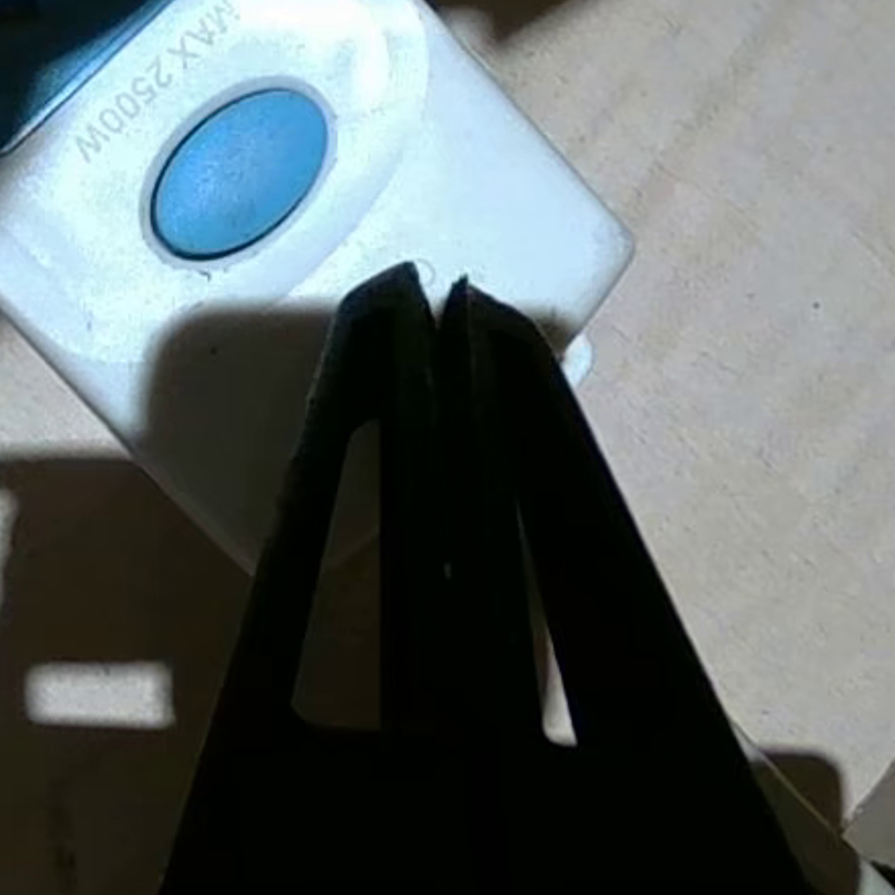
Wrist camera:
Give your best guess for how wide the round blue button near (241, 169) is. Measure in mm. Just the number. 14
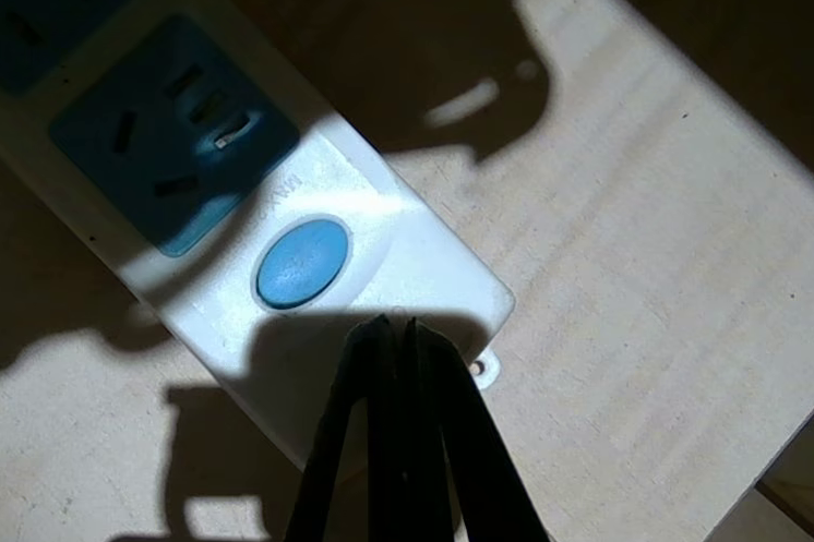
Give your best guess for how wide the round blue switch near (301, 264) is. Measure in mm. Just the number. 14
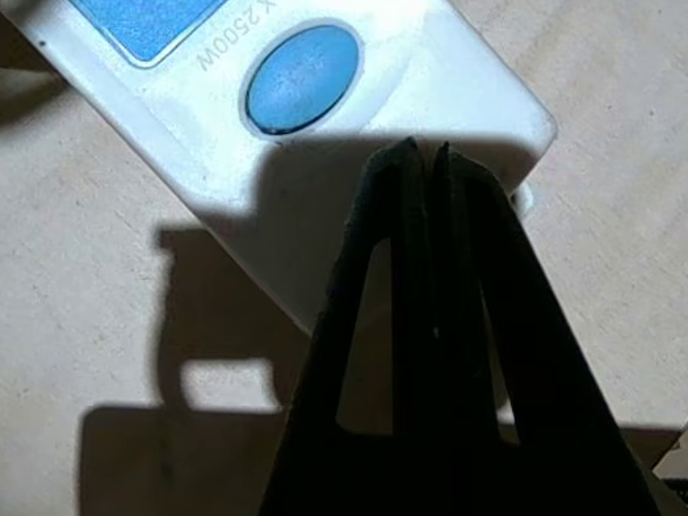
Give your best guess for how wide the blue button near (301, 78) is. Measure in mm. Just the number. 14
